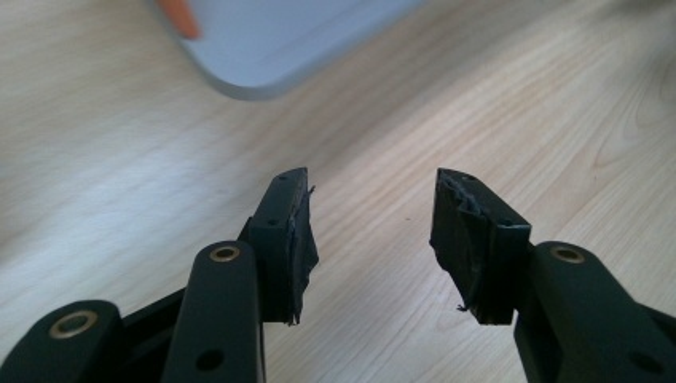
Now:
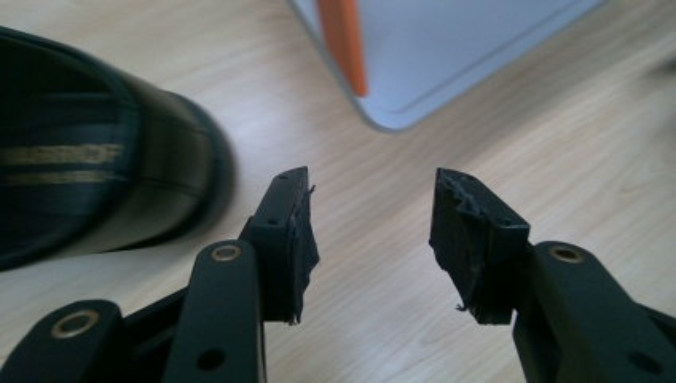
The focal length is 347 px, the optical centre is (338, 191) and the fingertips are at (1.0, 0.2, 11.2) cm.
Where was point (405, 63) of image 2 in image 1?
out of view
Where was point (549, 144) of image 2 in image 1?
[494, 108]
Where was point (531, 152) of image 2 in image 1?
[470, 120]
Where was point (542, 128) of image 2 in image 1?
[481, 87]
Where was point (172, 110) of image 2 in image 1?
out of view
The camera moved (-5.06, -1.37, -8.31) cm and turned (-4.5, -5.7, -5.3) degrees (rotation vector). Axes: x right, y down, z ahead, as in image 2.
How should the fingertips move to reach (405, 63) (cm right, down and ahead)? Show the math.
Same point in image 1: out of view, so can't triangulate
Depth ~ 22.3 cm
Right of the camera = (x - centre x) * depth / focal length = (405 - 338) * 22.3 / 347 = 4.3 cm
Down from the camera = (y - centre y) * depth / focal length = (63 - 191) * 22.3 / 347 = -8.2 cm
Offset = (right, down, depth) - fingertips = (4.3, -8.2, 22.3) - (1.0, 0.2, 11.2) = (3.3, -8.4, 11.1) cm
Would closing now pinch that exact spot? no
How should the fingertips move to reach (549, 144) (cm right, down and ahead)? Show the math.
Same point in image 1: (494, 108)
Lens distortion: small
Corrected for the turn = (494, 108) rotated by (4.5, 5.7, 5.3) degrees = (551, 91)
Disparity in y = 91 - 144 = -53 px
Pixels from centre = 91 - 191 = -100 px
Depth = (focal length * move down - pixels from centre * move ahead) / disparity = (347 * (-1.37) - (-100) * (-8.31)) / (-53) = (-475.39 - 831) / (-53) = -1306.39 / (-53) = 24.6 cm
Right of the camera ~ 15.1 cm
Down from the camera ~ -3.4 cm
Offset = (right, down, depth) - fingertips = (15.1, -3.4, 24.6) - (1.0, 0.2, 11.2) = (14.1, -3.6, 13.4) cm
Would closing now pinch that exact spot? no
